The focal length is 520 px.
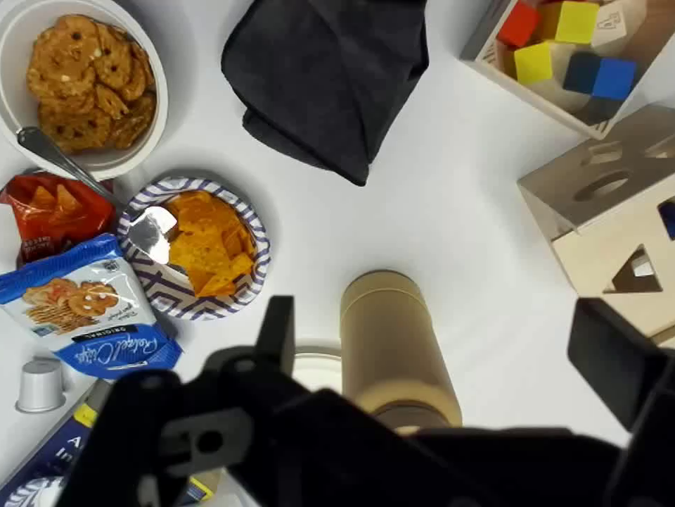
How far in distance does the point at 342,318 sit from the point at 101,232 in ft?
0.815

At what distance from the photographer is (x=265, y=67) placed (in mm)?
438

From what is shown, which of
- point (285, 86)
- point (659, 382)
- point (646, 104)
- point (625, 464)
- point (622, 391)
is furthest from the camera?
point (646, 104)

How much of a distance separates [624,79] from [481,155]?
0.133 metres

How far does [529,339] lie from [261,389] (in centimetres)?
53.7

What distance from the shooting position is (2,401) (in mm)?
611

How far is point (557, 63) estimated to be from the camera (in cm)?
47.3

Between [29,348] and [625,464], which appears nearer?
[625,464]

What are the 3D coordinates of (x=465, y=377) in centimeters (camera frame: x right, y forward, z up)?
(15.0, 60.4, -14.5)

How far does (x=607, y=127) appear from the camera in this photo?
0.436 m

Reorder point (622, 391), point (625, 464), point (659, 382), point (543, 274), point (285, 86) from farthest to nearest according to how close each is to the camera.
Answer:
point (543, 274) → point (285, 86) → point (622, 391) → point (659, 382) → point (625, 464)

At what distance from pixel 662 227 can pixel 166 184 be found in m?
0.417

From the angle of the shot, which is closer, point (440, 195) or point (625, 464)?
point (625, 464)

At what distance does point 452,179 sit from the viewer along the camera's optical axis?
1.683ft

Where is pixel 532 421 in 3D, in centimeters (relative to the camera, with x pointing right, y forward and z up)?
(23.8, 63.1, -20.5)

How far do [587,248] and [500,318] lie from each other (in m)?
0.190

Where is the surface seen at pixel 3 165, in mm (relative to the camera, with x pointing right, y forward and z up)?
(-327, 502, 86)

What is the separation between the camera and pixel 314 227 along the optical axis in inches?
20.90

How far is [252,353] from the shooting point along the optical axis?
121mm

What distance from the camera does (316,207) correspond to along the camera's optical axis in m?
0.522

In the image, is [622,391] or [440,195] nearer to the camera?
[622,391]

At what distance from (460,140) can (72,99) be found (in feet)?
1.163

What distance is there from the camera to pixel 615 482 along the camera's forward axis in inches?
2.92
